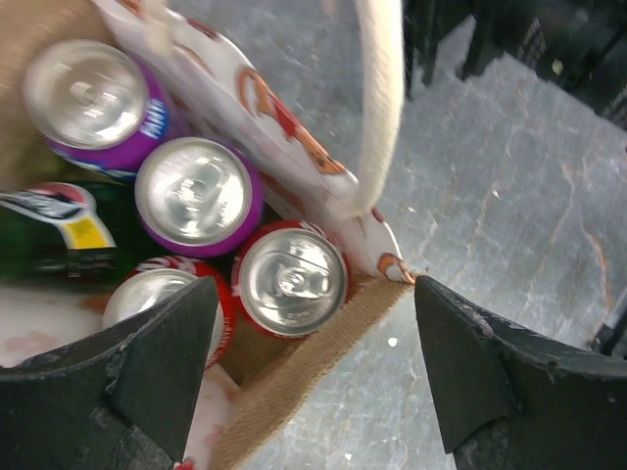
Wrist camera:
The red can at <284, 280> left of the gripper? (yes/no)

Yes

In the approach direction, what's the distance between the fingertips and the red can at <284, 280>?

Looks like 0.02 m.

